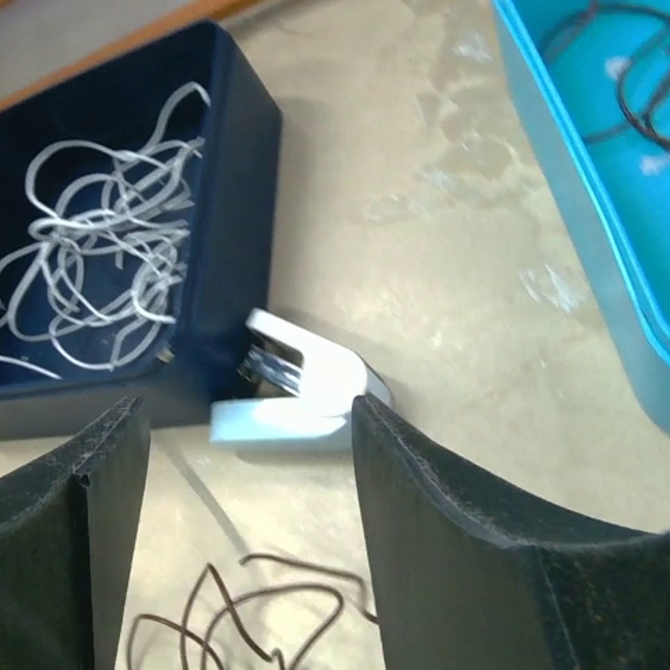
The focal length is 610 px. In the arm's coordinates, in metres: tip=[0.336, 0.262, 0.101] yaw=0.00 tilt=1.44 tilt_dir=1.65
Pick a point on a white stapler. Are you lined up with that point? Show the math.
White stapler: at (299, 422)
Where the gripper would land, going straight down: (373, 496)
Gap right in the picture ≈ -0.016 m
Gap up in the picture ≈ 0.023 m
Picture right, in the arm's axes = (cos(yaw), sin(yaw)) = (cos(0.00), sin(0.00)) = (1.000, 0.000)
Picture up, in the arm's axes = (-sin(yaw), cos(yaw)) = (0.000, 1.000)
Move = gap right × picture right + gap up × picture up = -0.016 × (1.000, 0.000) + 0.023 × (0.000, 1.000) = (-0.016, 0.023) m
Target = tip + move = (0.336, 0.262) + (-0.016, 0.023) = (0.320, 0.285) m
Distance to move = √((-0.016)² + 0.023²) = 0.028 m
Lined up (within 0.02 m)? 0.028 ≥ 0.02, so no
